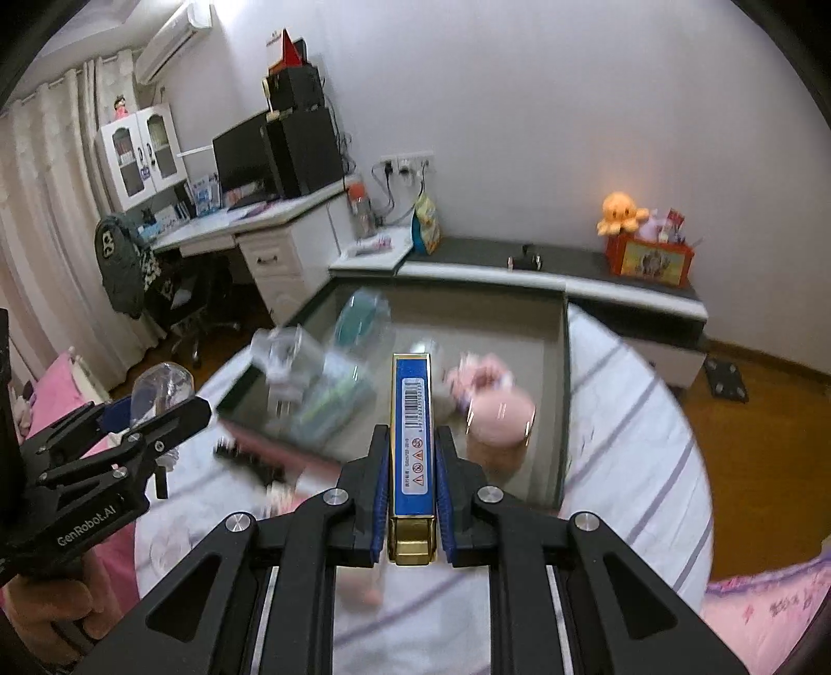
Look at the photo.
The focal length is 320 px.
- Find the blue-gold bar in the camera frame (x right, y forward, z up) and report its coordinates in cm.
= (0.0, 9.0, -5.7)
